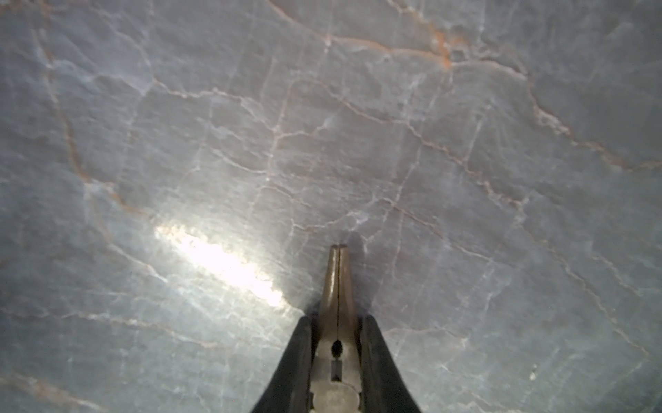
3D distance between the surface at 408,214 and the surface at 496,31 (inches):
2.3
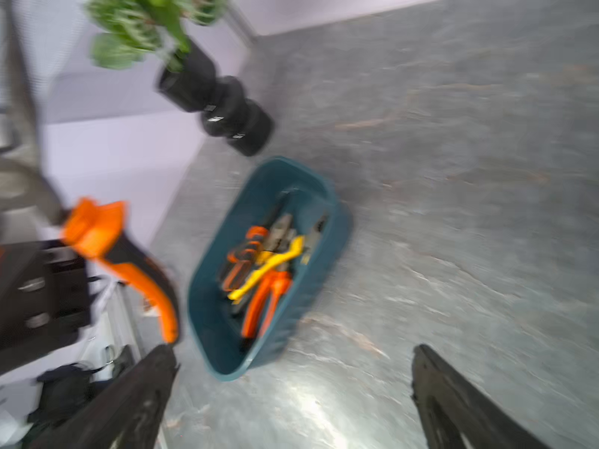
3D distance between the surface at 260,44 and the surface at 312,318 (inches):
24.2
